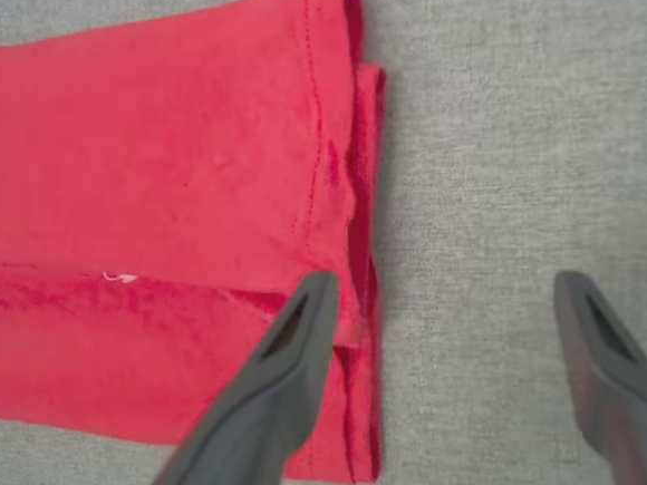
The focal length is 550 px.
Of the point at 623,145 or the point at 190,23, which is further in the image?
the point at 190,23

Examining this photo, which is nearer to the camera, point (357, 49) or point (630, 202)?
point (630, 202)

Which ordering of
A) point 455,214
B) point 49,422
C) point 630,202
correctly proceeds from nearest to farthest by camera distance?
point 630,202, point 455,214, point 49,422

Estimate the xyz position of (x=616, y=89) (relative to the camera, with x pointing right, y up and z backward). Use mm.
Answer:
(84, 45, -146)

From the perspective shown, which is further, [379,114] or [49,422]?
[49,422]

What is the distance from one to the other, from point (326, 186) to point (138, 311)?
92mm

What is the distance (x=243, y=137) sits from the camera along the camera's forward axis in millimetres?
178

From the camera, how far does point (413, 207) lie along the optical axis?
170 mm

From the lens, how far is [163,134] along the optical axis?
196 mm

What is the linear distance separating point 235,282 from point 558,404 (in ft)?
0.346

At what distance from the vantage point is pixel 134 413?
214mm

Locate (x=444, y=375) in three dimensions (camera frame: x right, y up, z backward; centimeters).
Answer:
(3.7, -4.1, -16.5)

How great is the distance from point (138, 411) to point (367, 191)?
0.398 feet

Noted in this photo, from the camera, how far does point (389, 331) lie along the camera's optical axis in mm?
173

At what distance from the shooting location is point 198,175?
0.186 m

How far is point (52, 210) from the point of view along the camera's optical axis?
0.713 feet

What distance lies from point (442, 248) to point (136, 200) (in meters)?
0.104

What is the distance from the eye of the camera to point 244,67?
7.08 inches

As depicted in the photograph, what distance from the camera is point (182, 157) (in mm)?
191

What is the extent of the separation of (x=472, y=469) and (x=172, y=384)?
109 mm

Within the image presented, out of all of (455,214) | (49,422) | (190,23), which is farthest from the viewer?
(49,422)

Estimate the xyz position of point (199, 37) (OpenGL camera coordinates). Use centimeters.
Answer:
(-4.0, 6.8, -19.3)

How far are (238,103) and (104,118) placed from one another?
57 millimetres
